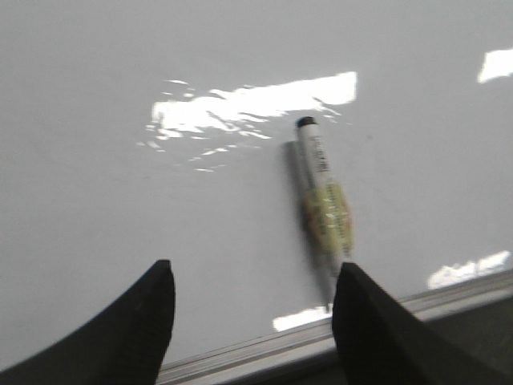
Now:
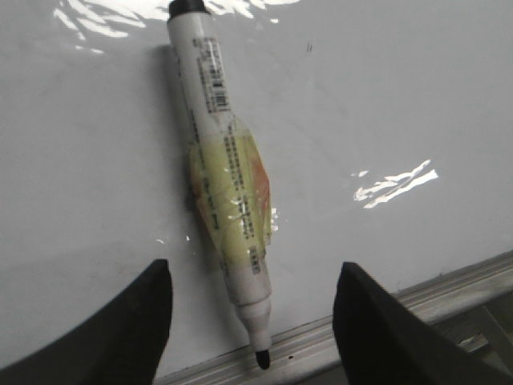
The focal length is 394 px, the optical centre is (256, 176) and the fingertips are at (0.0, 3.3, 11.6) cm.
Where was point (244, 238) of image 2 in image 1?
[339, 237]
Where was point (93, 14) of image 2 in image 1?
[256, 129]
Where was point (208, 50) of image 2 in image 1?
[318, 142]
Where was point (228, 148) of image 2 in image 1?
[330, 190]
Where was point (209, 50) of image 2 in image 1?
[318, 141]
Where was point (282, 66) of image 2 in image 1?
[355, 148]
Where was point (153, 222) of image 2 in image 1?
[283, 237]
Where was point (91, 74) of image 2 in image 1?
[254, 158]
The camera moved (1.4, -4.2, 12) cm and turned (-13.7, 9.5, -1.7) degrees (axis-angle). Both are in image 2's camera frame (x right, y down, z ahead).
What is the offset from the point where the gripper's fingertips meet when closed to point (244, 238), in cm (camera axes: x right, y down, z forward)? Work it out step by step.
Match in image 1: (339, 237)
Lens distortion: small
Corrected for the turn = (339, 237) rotated by (13.7, -9.5, 1.7) degrees = (271, 143)
Disparity in y = 143 - 238 = -95 px
Pixels from centre = 143 - 176 = -33 px
Depth = (focal length * move down - pixels from centre * move ahead) / disparity = (394 * (-4.2) - (-33) * 12) / (-95) = (-1654.8 - (-396)) / (-95) = -1258.8 / (-95) = 13.3 cm
Right of the camera = (x - centre x) * depth / focal length = (244 - 256) * 13.3 / 394 = -0.4 cm
Down from the camera = (y - centre y) * depth / focal length = (238 - 176) * 13.3 / 394 = 2.1 cm
From the fingertips = (right, down, depth) - fingertips = (-0.4, 2.1, 13.3) - (0.0, 3.3, 11.6) = (-0.4, -1.2, 1.7) cm
Between the fingers? no
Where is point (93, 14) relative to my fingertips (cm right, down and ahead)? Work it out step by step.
Match in image 1: (256, 129)
Lens distortion: small
Corrected for the turn = (256, 129) rotated by (13.7, -9.5, 1.7) degrees = (191, 26)
Disparity in x = 191 - 93 = 98 px
Pixels from centre = 191 - 256 = -65 px
Depth = (focal length * move right - pixels from centre * move ahead) / disparity = (394 * 1.4 - (-65) * 12) / 98 = (551.6 - (-780)) / 98 = 1331.6 / 98 = 13.6 cm
Right of the camera = (x - centre x) * depth / focal length = (93 - 256) * 13.6 / 394 = -5.6 cm
Down from the camera = (y - centre y) * depth / focal length = (14 - 176) * 13.6 / 394 = -5.6 cm
From the fingertips = (right, down, depth) - fingertips = (-5.6, -5.6, 13.6) - (0.0, 3.3, 11.6) = (-5.6, -8.9, 2.0) cm
Between the fingers? no
